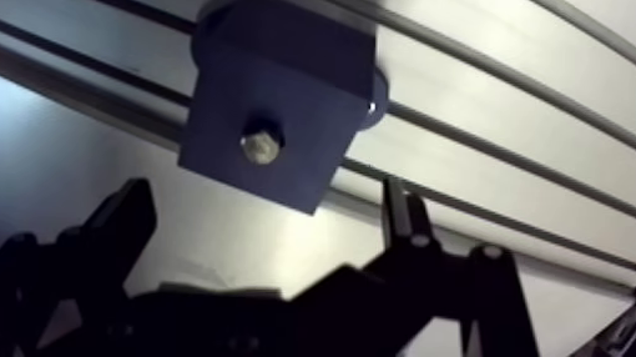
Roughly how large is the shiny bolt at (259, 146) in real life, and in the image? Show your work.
Actual span ≈ 1.6 cm
Endpoints: (248, 135), (274, 160)
Apparent span = √((274 - 248)² + (160 - 135)²) = 36 px
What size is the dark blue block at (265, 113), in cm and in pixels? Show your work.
Actual span ≈ 9.5 cm
Endpoints: (239, 188), (303, 11)
Apparent span = √((303 - 239)² + (188 - 11)²) = 188 px
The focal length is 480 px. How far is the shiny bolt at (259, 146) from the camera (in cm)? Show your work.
Distance from the camera = focal length × actual span / apparent span = 480 × 1.6 / 36 = 21.3 cm
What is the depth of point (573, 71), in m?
0.259
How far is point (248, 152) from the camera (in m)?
0.210
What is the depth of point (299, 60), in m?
0.203
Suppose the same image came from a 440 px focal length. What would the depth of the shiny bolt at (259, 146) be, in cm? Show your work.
Distance from the camera = focal length × actual span / apparent span = 440 × 1.6 / 36 = 19.6 cm
